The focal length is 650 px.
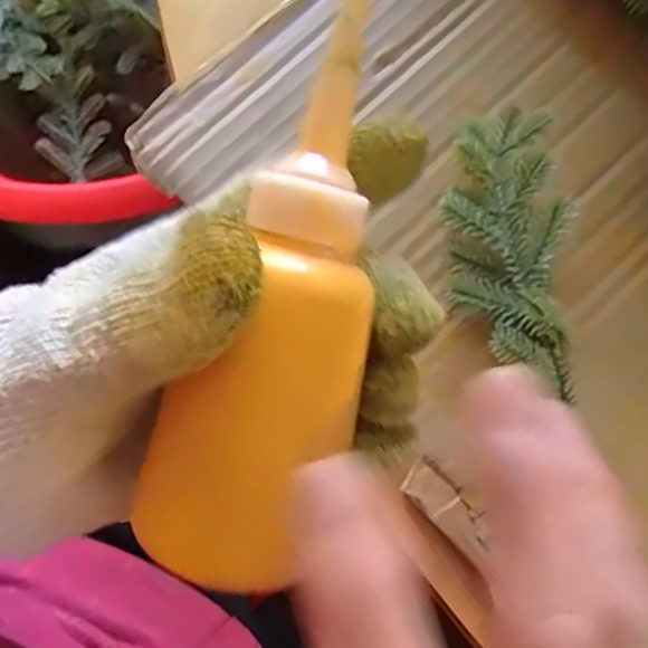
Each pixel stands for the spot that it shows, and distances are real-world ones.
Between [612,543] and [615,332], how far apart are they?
13.3 centimetres

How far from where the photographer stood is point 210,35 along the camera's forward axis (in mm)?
294

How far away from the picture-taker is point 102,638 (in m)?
0.33

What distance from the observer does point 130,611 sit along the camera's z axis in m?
0.34

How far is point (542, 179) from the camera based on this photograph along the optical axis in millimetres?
244

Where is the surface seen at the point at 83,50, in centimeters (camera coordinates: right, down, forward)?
(-19.0, -21.5, 51.2)

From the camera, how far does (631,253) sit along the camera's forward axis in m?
0.26

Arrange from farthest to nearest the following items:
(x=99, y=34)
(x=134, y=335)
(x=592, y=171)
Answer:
(x=99, y=34) → (x=592, y=171) → (x=134, y=335)

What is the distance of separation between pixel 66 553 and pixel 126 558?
34 millimetres

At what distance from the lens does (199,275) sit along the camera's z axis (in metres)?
0.13

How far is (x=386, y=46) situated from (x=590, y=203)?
0.11m

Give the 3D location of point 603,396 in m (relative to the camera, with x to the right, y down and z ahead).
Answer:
(0.108, 0.028, 0.250)

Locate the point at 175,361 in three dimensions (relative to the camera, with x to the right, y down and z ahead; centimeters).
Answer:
(-3.2, 0.8, 14.2)

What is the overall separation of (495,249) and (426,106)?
0.08 meters

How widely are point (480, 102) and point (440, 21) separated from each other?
4.2 cm

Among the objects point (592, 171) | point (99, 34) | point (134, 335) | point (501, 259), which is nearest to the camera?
point (134, 335)

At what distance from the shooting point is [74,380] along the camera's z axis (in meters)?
0.15

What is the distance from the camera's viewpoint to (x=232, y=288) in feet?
0.42

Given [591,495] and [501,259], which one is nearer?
[591,495]

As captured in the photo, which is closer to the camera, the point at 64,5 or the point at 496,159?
the point at 496,159

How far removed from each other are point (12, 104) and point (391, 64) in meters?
0.37

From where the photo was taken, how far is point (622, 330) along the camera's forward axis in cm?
25.7

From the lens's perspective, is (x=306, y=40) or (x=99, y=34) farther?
(x=99, y=34)
